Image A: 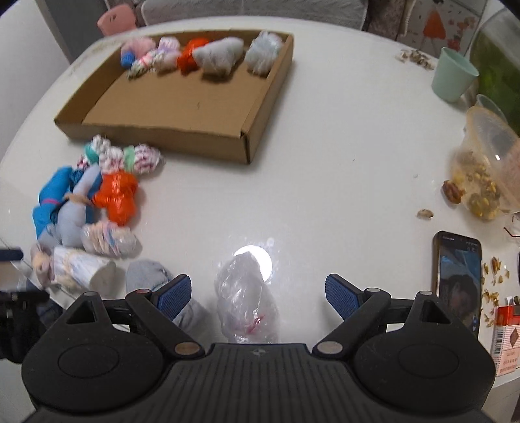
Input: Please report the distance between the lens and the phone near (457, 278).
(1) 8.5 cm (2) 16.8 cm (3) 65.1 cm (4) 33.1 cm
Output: 2
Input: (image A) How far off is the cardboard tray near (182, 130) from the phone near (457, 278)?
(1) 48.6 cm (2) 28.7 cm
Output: 2
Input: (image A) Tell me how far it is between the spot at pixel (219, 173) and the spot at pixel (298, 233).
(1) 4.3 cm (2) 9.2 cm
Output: 2
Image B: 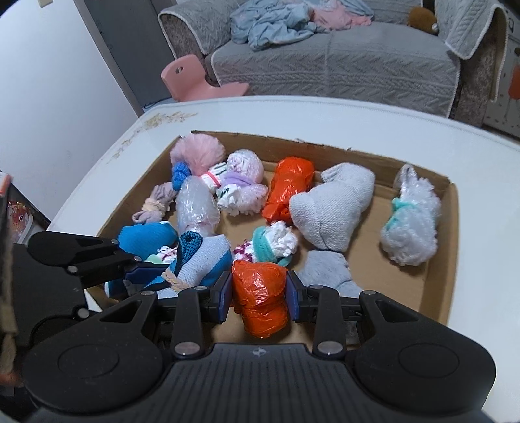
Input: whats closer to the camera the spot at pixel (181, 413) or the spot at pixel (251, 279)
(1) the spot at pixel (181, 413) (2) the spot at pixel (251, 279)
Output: 1
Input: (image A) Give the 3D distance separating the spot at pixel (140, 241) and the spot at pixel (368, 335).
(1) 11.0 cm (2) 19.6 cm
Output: 2
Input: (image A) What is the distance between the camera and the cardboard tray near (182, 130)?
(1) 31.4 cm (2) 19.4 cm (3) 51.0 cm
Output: 2
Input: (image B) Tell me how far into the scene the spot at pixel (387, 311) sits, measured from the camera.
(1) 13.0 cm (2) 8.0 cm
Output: 2
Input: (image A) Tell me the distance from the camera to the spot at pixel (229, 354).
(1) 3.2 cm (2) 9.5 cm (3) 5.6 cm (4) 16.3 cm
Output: 3
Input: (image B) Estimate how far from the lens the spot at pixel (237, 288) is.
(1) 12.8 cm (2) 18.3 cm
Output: 1
